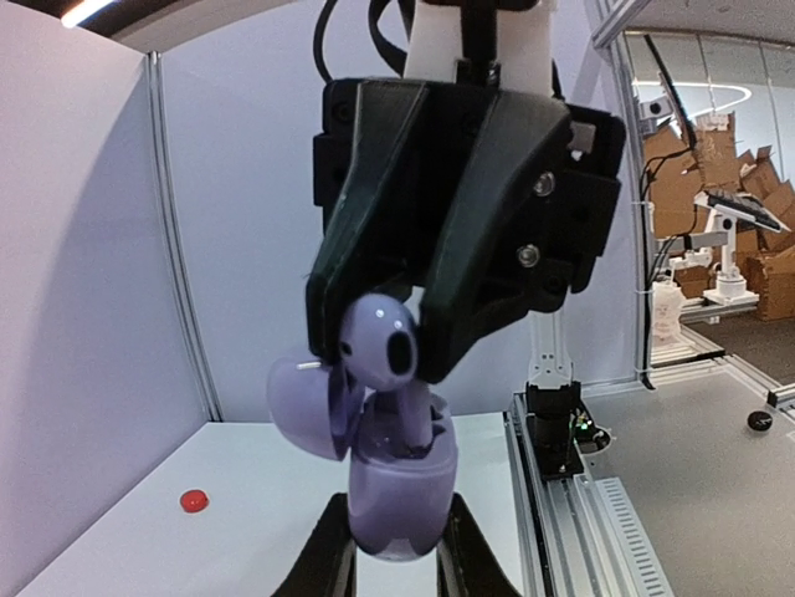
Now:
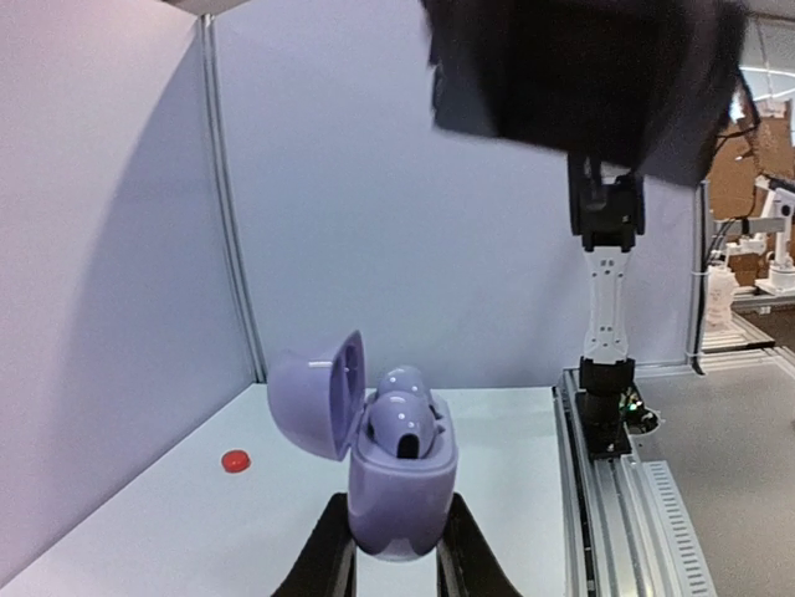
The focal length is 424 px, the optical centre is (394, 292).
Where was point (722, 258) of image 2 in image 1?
[668, 273]
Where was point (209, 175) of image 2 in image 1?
[156, 214]
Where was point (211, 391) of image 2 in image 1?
[167, 430]
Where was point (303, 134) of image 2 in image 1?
[248, 172]
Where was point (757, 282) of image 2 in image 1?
[705, 294]
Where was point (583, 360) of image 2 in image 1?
[528, 386]
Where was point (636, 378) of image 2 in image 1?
[585, 398]
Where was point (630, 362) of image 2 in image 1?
[576, 385]
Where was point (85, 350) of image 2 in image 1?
[39, 393]
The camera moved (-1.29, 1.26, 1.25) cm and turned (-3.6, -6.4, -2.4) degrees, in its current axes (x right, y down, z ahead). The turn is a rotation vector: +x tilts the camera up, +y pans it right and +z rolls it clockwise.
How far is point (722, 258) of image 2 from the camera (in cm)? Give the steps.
Match in image 1: (668, 273)
Lens distortion: too large to triangulate
Estimated depth ~ 86.6 cm
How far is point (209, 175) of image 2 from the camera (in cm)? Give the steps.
Match in image 1: (156, 214)
Lens distortion: too large to triangulate
Estimated depth ~ 90.4 cm
